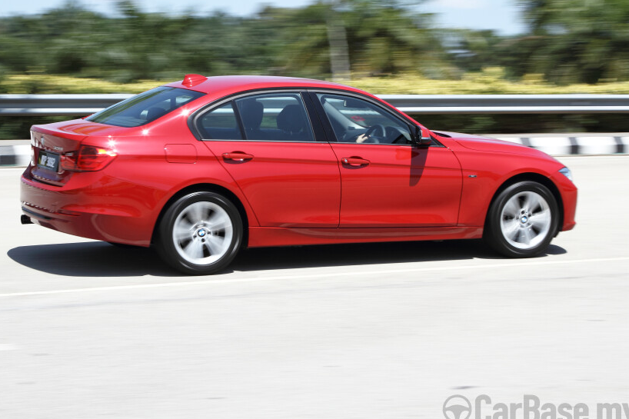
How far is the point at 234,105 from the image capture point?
698 cm

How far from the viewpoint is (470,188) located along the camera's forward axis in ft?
24.8

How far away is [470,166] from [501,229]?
617 millimetres

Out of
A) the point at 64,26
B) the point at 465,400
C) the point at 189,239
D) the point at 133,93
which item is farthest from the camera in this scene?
the point at 64,26

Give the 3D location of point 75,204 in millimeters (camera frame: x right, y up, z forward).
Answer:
(-1662, 32, 6520)

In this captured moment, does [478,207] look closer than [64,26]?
Yes

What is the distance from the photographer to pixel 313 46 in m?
22.1

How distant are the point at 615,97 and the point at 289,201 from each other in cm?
1239

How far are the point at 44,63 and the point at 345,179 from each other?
43.9ft

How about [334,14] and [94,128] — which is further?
[334,14]

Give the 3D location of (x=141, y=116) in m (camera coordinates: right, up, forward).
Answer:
(-1.27, 0.68, 6.89)

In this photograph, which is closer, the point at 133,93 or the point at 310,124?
the point at 310,124

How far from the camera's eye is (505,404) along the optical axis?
4420 mm

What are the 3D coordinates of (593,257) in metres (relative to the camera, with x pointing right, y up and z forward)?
(2.38, -0.41, 7.96)

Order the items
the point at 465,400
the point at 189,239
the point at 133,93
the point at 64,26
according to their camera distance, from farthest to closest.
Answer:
the point at 64,26 → the point at 133,93 → the point at 189,239 → the point at 465,400

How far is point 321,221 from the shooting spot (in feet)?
23.3

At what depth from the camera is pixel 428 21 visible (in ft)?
71.8

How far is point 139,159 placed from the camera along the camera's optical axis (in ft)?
21.5

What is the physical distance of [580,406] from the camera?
442cm

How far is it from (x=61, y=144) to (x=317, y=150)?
6.13 feet

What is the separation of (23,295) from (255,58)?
16412 mm

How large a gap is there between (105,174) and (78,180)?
20cm

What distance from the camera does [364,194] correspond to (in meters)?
7.21
